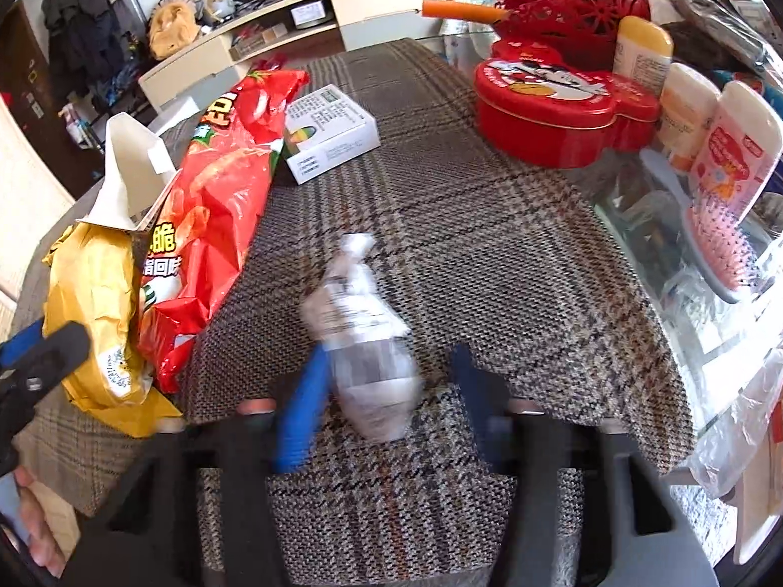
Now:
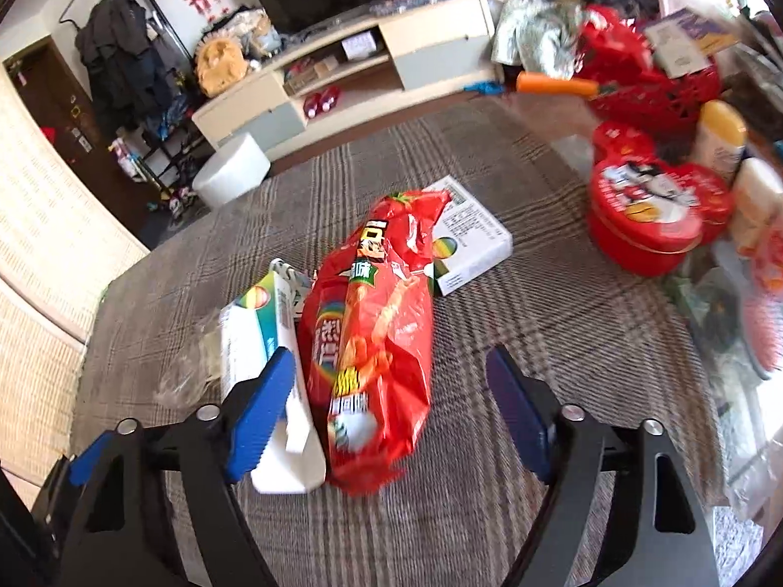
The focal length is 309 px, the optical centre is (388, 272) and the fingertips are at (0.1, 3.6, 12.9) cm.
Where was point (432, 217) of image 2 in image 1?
[284, 92]
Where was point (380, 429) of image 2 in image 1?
[183, 293]
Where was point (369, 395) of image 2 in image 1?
[183, 258]
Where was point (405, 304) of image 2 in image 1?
[236, 166]
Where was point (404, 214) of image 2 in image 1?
[255, 88]
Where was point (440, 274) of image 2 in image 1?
[290, 154]
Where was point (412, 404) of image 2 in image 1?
[222, 269]
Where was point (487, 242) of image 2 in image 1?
[347, 126]
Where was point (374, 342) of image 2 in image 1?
[192, 194]
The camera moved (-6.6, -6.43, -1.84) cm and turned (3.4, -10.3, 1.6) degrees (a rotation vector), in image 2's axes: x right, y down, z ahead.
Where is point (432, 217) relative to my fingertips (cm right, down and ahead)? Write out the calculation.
Same point in image 1: (284, 92)
Lens distortion: too large to triangulate
Depth by eye ≈ 19.3 cm
Right of the camera = (x - centre x) × depth / focal length = (432 - 388) × 19.3 / 309 = 2.7 cm
Down from the camera = (y - centre y) × depth / focal length = (217 - 272) × 19.3 / 309 = -3.4 cm
Offset = (right, down, depth) - fingertips = (2.7, -3.4, 19.3) - (0.1, 3.6, 12.9) = (2.6, -7.0, 6.4) cm
Is that point where the fingertips would close? no
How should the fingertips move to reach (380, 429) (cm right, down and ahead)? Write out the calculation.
Same point in image 1: (183, 293)
Lens distortion: too large to triangulate
Depth by eye ≈ 14.7 cm
Right of the camera ≈ -0.4 cm
Down from the camera ≈ 8.2 cm
Offset = (right, down, depth) - fingertips = (-0.4, 8.2, 14.7) - (0.1, 3.6, 12.9) = (-0.5, 4.6, 1.8) cm
Is that point where the fingertips would close? no
